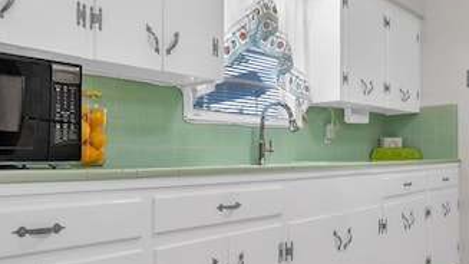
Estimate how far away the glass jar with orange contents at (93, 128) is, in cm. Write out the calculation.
Opposite edges: (94, 90), (93, 165)
Physical size ≈ 26.9 cm
Apparent size = √((94 - 93)² + (165 - 90)²) = 75 px
Focal length ≈ 440 px
Depth = focal length × physical size / apparent size = 440 × 26.9 / 75 = 157.8 cm
